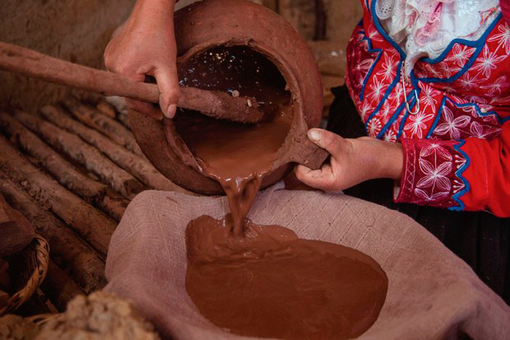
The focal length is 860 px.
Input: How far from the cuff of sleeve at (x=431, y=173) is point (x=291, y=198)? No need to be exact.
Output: 19 centimetres.
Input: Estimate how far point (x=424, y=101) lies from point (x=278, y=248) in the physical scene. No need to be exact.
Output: 30 centimetres.
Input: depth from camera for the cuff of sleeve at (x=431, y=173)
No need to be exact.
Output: 117 centimetres.
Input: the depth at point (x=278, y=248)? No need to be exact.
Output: 115 centimetres.
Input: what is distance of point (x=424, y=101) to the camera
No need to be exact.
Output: 123 centimetres.
